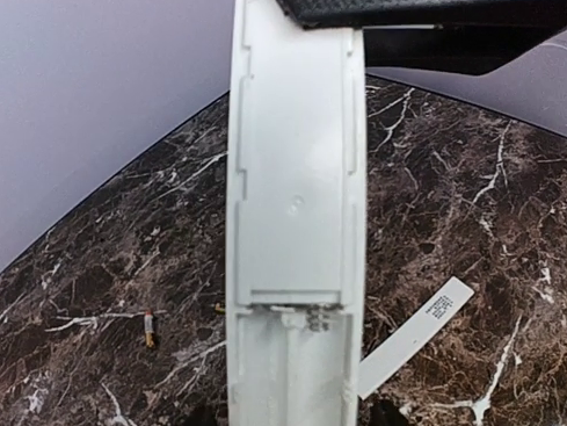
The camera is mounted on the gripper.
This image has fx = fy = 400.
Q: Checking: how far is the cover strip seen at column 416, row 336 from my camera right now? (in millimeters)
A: It's roughly 336 mm from the lens.
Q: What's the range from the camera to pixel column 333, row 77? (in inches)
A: I'd estimate 3.1 in.
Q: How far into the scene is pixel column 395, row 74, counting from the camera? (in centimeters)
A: Pixel column 395, row 74 sits about 65.6 cm away.
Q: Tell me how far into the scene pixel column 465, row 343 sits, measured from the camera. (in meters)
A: 0.324 m or so.
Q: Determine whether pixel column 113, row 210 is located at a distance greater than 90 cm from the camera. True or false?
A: False
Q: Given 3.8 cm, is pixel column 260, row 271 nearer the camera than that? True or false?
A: False
